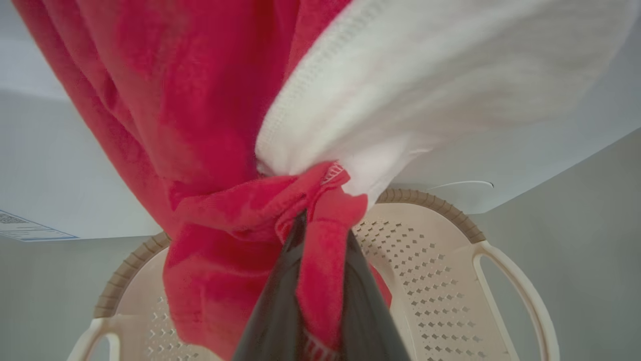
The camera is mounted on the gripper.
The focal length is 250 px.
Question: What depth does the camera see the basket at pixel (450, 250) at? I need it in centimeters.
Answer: approximately 21.5 cm

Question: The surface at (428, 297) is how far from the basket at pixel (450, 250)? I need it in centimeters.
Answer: approximately 6.1 cm

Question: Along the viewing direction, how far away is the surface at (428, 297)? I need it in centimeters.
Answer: approximately 24.3 cm

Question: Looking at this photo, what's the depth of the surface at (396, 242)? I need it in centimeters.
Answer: approximately 26.0 cm

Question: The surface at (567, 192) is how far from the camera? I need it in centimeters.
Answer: approximately 45.4 cm

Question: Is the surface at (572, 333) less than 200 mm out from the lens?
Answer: no

